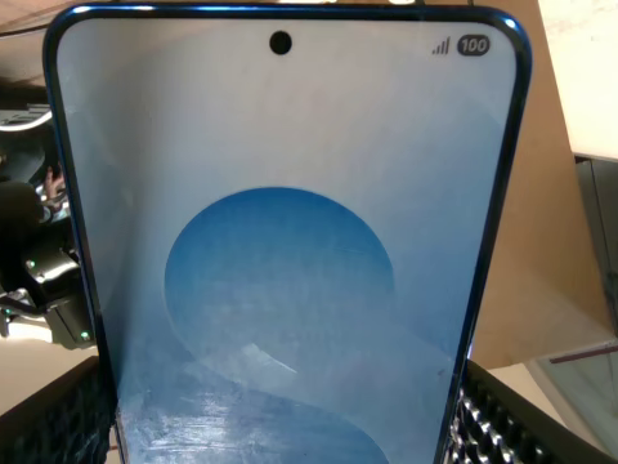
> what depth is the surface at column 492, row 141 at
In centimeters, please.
The surface at column 492, row 141 sits about 7.1 centimeters away.
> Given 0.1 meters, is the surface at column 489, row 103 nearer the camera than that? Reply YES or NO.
YES.
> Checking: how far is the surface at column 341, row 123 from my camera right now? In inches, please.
Somewhere near 2.8 inches.
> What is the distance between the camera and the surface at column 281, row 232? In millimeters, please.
77 millimeters.
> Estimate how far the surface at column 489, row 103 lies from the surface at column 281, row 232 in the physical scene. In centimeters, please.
Roughly 4.1 centimeters in a straight line.
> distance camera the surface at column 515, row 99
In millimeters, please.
About 69 millimeters from the camera.
